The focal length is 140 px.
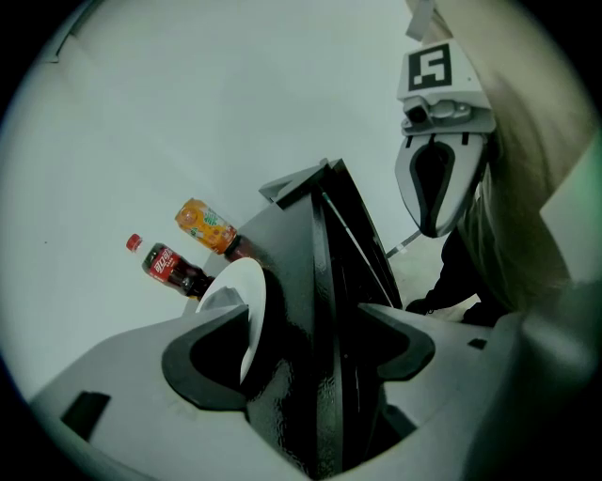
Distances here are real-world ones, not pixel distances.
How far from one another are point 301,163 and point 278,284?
52.3 centimetres

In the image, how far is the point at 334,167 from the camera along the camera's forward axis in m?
0.201

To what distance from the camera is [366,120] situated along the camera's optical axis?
46.1 cm

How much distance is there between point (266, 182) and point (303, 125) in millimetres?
258

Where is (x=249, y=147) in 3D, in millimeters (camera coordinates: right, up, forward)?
(-199, 331, 439)

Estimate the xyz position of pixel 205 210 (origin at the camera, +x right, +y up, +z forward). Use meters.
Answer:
(-0.177, 0.050, 0.220)

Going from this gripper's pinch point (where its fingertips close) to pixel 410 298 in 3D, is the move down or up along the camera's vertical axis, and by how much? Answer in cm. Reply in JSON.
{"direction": "down", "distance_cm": 34.3}

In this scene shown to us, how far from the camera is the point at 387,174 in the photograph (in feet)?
2.030

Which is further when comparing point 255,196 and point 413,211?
point 255,196

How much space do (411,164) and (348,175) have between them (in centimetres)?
11.7

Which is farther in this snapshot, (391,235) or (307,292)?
(391,235)

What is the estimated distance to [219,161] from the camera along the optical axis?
1.430ft

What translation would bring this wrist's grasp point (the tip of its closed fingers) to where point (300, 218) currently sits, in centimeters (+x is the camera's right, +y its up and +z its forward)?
(-1.3, 7.7, 5.0)

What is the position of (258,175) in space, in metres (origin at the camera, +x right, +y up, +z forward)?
(-0.180, 0.246, 0.503)

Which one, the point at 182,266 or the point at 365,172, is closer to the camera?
the point at 182,266

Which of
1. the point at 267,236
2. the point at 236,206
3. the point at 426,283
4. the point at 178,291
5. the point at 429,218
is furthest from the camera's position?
the point at 426,283

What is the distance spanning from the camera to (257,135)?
0.423 metres

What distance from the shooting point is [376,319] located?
0.071 meters

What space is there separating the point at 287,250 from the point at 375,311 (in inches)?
3.53

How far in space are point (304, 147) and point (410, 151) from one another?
0.461 metres

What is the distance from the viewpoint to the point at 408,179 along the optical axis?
0.397ft

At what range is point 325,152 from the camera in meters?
0.512

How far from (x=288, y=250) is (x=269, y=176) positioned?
1.562 ft

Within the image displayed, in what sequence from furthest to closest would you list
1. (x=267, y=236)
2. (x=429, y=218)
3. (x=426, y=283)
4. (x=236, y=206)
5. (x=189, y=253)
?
(x=426, y=283) → (x=236, y=206) → (x=189, y=253) → (x=267, y=236) → (x=429, y=218)

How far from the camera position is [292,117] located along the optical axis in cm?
41.5

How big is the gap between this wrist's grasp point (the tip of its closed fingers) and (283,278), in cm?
3.4

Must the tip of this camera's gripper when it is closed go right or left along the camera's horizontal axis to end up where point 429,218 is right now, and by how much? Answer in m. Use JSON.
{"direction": "right", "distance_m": 0.100}
